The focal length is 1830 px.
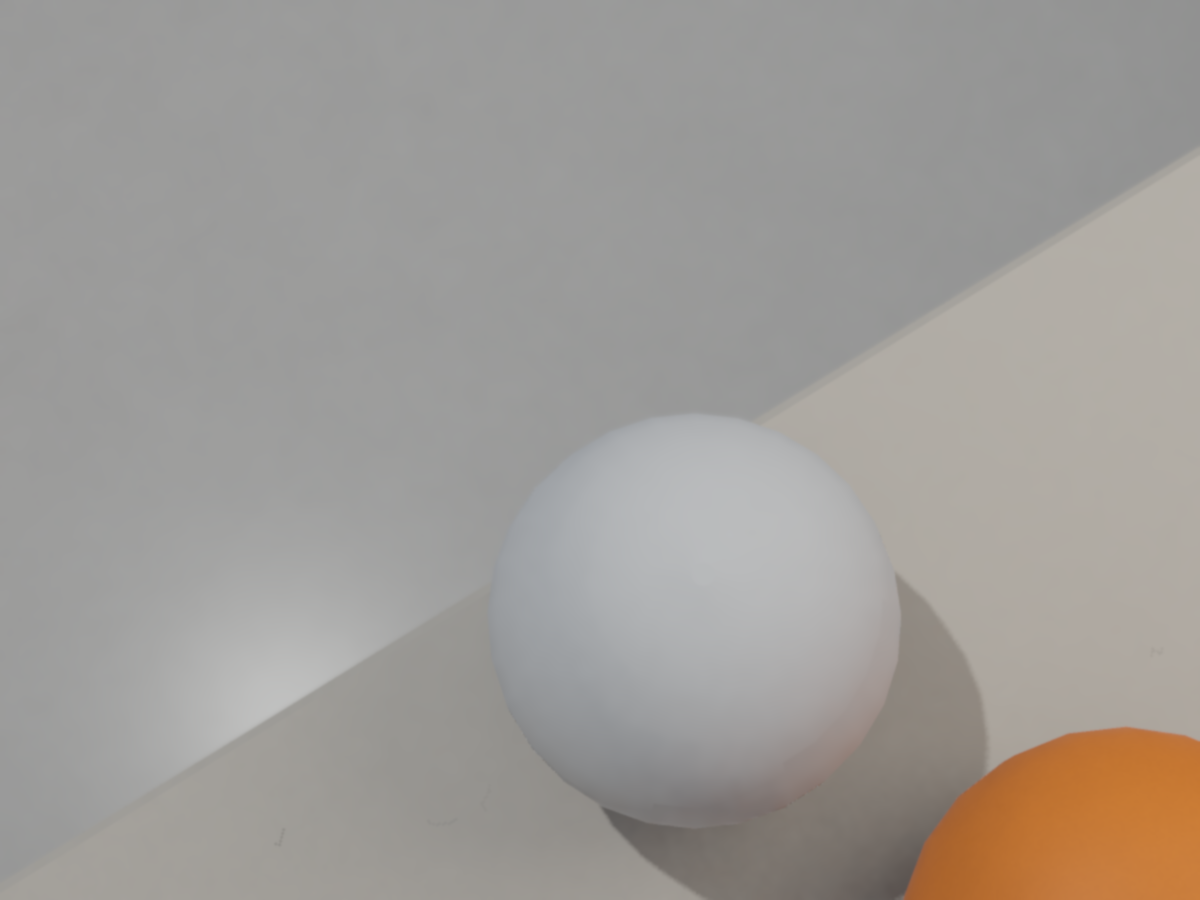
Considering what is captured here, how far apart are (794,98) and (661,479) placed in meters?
0.958

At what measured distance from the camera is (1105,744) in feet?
0.912

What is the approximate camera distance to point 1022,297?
0.350 metres

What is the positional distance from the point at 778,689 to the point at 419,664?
0.281 ft

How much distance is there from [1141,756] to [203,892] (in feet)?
0.524

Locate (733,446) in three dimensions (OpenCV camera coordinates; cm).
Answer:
(2.0, -0.1, 28.1)

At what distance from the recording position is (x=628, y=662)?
0.267 m

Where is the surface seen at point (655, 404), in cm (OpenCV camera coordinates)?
(3.4, -2.8, 113.8)

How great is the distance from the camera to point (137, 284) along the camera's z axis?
3.811ft

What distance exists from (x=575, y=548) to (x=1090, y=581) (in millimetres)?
111

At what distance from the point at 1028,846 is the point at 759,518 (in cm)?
6.1

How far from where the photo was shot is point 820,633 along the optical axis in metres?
0.270

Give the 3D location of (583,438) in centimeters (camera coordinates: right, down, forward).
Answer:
(-1.0, -0.7, 113.2)

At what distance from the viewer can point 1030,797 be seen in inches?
10.70

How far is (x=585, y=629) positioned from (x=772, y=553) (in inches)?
1.17

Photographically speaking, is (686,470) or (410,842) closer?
(686,470)

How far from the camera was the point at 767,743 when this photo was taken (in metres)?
0.271

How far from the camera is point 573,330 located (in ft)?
3.779

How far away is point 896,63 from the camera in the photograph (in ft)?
3.948

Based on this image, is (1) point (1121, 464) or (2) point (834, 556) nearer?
(2) point (834, 556)

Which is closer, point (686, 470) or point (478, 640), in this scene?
point (686, 470)
